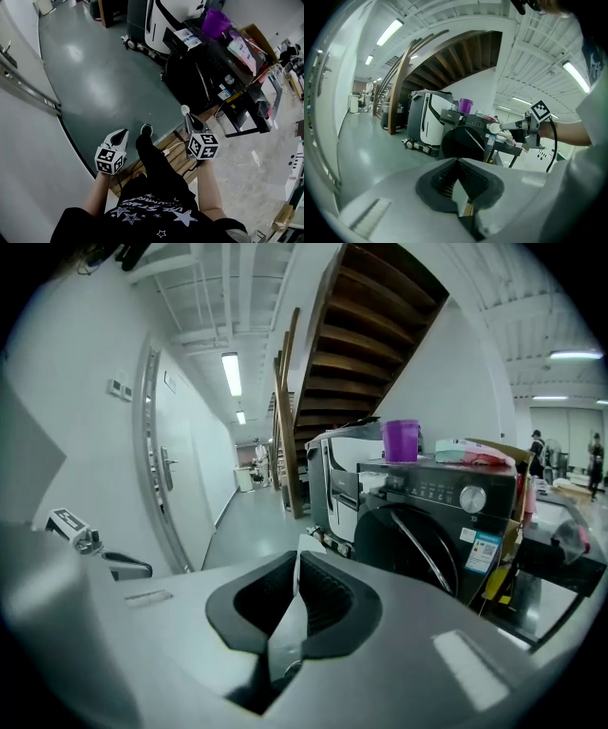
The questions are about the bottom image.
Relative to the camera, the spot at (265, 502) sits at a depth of 3.0 m.
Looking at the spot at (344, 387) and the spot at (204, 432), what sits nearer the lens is the spot at (344, 387).
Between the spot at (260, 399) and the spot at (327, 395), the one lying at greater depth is the spot at (260, 399).
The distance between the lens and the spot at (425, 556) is 0.3 m.
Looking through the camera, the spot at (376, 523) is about 0.5 m away.
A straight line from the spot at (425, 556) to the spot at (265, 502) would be 2.9 m long.
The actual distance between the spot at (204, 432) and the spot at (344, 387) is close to 2.2 m.
